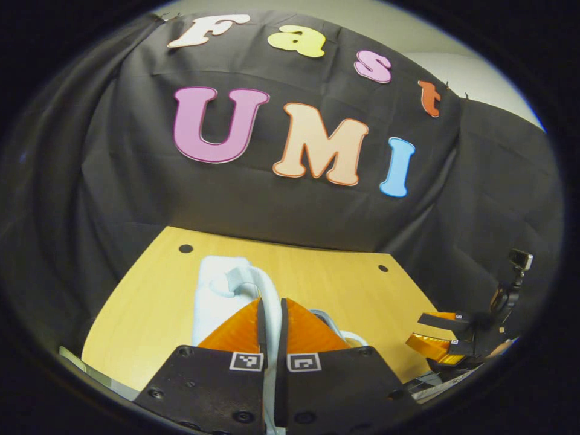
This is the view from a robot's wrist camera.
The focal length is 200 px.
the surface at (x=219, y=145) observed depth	0.541 meters
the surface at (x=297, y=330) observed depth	0.093 meters
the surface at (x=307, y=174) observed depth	0.653 meters
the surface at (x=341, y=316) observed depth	0.484 meters
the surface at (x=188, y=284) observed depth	0.460 meters
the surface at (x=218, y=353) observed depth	0.059 meters
